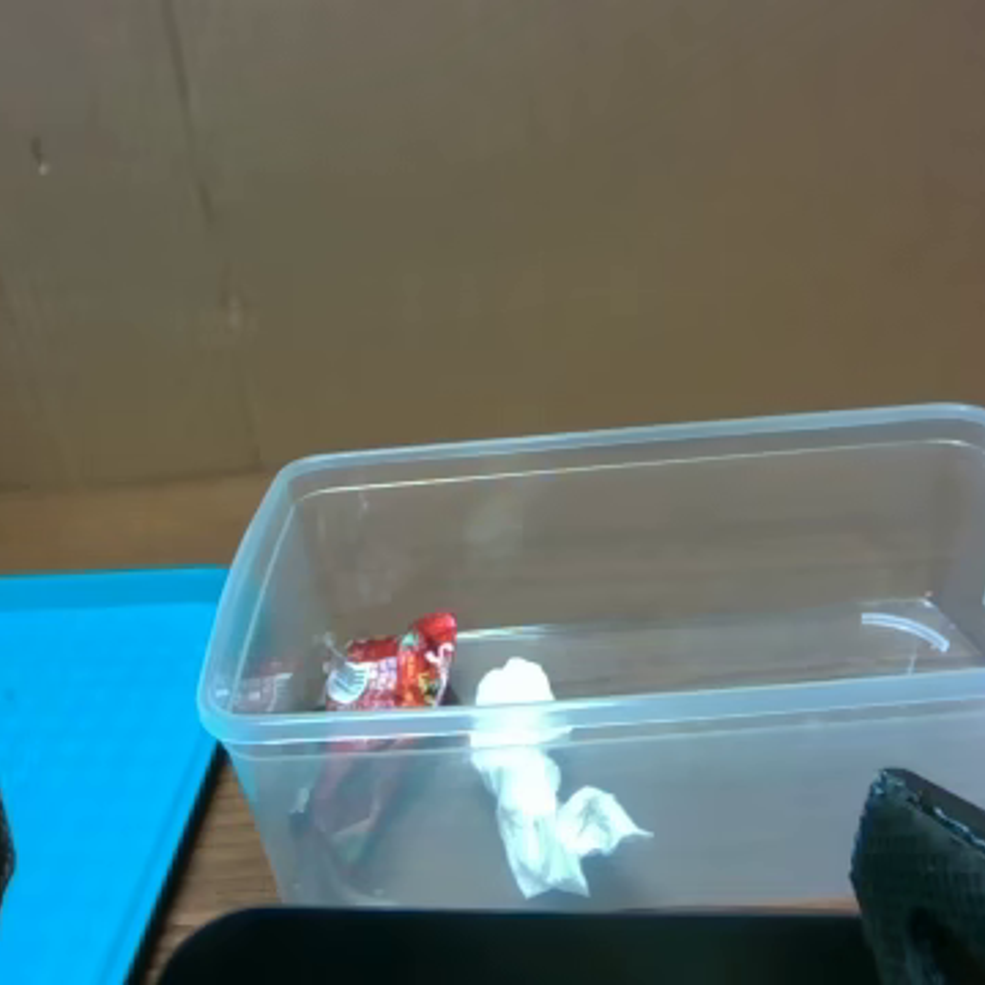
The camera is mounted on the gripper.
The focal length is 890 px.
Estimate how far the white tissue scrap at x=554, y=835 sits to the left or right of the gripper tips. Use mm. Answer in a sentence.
The arm's lateral step to align the jaws with the white tissue scrap at x=554, y=835 is 39 mm to the right.
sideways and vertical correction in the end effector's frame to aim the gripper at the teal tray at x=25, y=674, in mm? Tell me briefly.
It's 204 mm to the left and 199 mm down.
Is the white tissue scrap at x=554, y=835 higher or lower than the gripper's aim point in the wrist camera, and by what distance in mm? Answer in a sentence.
In the eye-in-hand camera, the up/down gap between the gripper's aim and the white tissue scrap at x=554, y=835 is 145 mm down.
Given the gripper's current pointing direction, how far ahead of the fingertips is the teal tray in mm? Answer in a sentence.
Along where the gripper points, the separation between its tips and the teal tray is 294 mm.
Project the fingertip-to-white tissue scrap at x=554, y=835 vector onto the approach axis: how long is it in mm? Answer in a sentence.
The approach-axis offset between the TCP and the white tissue scrap at x=554, y=835 is 138 mm.
